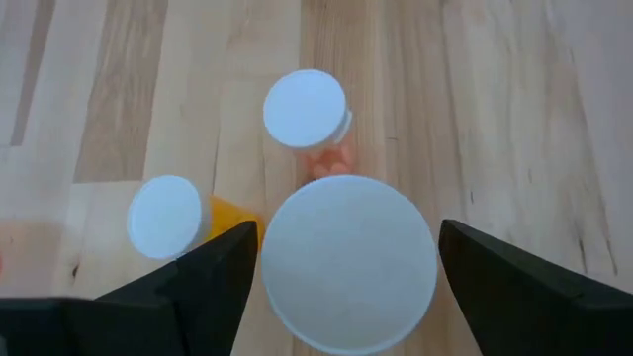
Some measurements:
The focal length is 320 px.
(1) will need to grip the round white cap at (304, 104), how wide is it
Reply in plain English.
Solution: The real-world width of the round white cap at (304, 104) is close to 2.6 cm.
